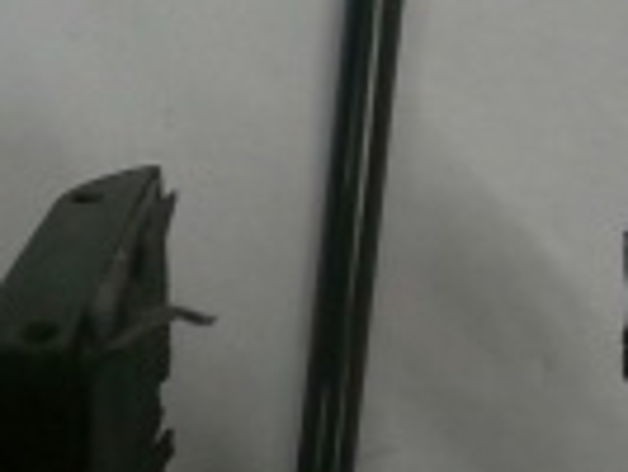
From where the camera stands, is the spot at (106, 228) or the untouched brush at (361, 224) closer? spot at (106, 228)
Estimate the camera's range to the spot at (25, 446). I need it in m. 0.072
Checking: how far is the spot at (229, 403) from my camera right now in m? 0.134
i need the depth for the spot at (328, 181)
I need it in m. 0.131
